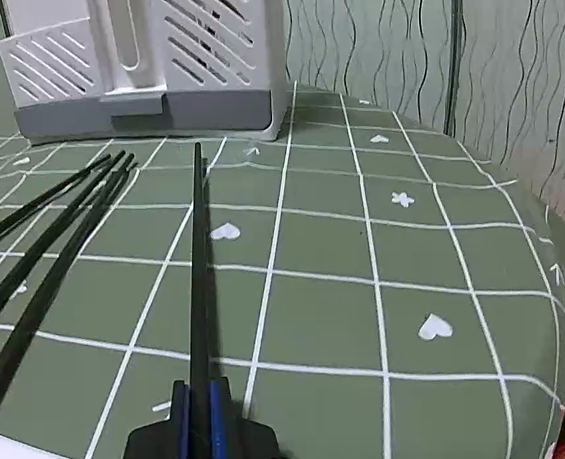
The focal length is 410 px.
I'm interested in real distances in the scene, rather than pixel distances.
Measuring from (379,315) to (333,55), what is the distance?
0.53 metres

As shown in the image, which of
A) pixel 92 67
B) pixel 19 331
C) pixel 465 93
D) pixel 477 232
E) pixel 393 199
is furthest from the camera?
pixel 465 93

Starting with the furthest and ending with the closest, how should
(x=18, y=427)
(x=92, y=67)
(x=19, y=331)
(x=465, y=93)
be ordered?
1. (x=465, y=93)
2. (x=92, y=67)
3. (x=19, y=331)
4. (x=18, y=427)

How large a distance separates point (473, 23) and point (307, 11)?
246 mm

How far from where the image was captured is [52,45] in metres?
0.28

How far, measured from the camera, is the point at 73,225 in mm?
212

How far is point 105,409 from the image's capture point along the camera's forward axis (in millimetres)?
121

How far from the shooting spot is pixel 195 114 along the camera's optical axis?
302mm

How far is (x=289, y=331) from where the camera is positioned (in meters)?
0.15

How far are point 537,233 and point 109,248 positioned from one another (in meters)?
0.24

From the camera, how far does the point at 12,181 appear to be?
26.6 cm

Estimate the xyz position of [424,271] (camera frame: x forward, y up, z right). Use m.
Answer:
(0.188, -0.018, 0.069)

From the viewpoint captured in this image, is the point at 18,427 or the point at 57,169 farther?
the point at 57,169

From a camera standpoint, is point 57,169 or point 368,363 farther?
point 57,169

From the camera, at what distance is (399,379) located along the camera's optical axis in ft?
0.45

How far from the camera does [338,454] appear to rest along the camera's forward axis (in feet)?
0.37

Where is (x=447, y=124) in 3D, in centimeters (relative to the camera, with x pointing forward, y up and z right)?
(58.6, 16.7, 25.8)

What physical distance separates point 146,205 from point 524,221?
8.89 inches

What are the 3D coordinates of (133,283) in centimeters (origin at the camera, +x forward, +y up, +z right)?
(17.3, -2.3, -6.6)

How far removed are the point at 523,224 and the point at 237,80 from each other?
21.2cm

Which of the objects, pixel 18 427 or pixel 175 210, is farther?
pixel 175 210

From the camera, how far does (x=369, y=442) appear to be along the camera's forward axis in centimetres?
11.6

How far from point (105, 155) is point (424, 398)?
27.3 cm
